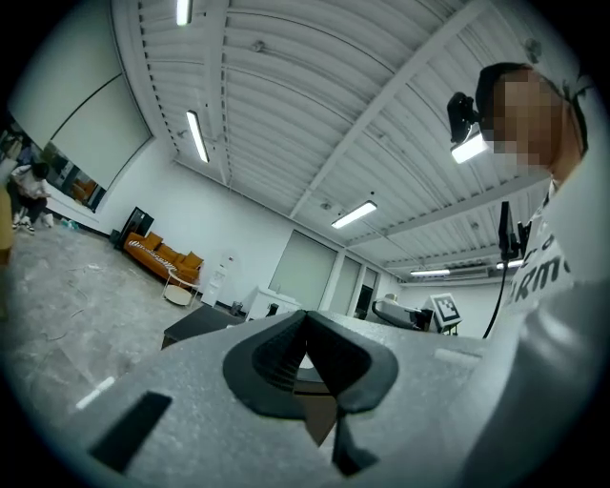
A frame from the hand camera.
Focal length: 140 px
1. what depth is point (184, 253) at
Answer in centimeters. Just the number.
292
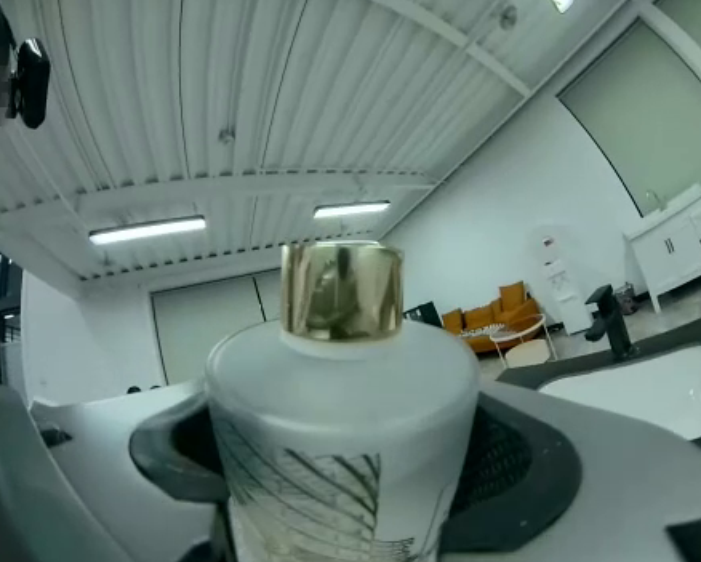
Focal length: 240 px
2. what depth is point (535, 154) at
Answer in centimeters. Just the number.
243
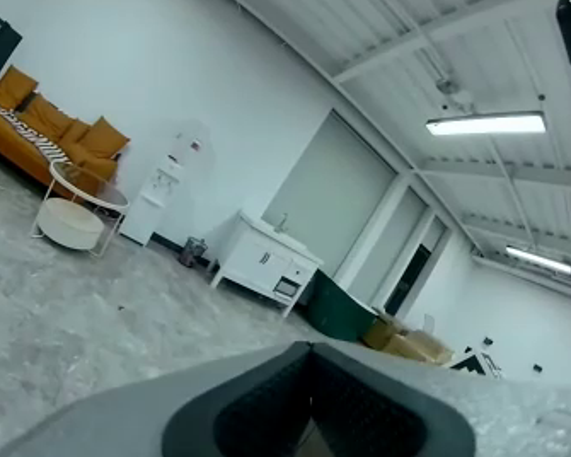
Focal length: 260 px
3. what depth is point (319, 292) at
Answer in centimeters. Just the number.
326
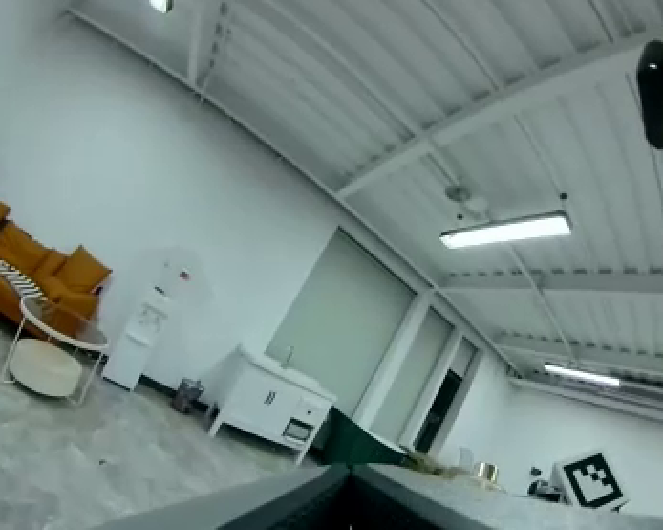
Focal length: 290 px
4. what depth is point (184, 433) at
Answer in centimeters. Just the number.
193
